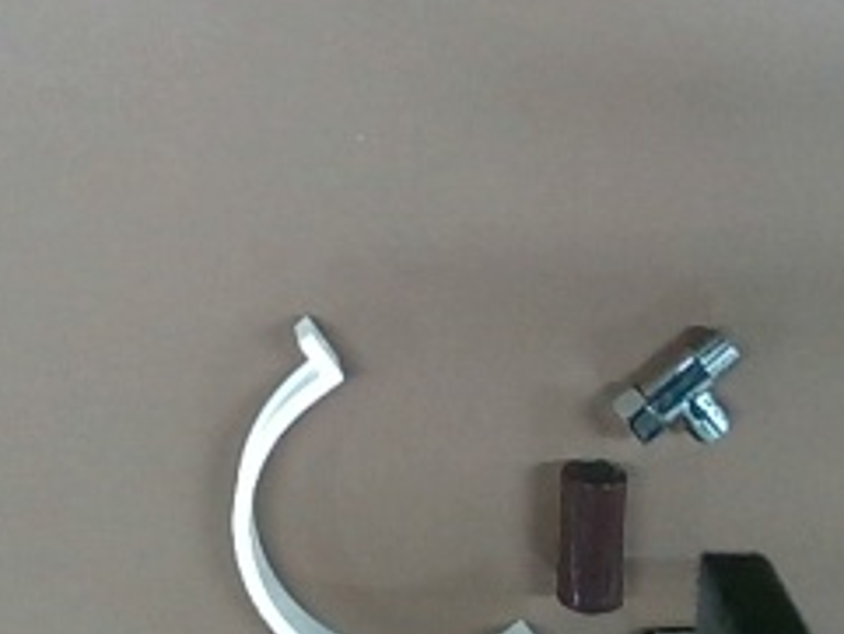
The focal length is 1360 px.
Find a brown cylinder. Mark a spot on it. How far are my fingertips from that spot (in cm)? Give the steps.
Where the fingertips would meet: at (297, 630), depth ≈ 16.4 cm
Brown cylinder: at (593, 488), depth ≈ 59.5 cm
Ahead = object depth − fingertip depth = 59.5 − 16.4 = 43.1 cm
Right of the fingertips ≈ 10.3 cm
Down from the fingertips ≈ 10.1 cm
Distance = √(ahead² + right² + down²) = √(43.1² + 10.3² + 10.1²) = 45.5 cm
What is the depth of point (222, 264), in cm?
59.6
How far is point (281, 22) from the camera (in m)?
0.58
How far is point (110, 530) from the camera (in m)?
0.61
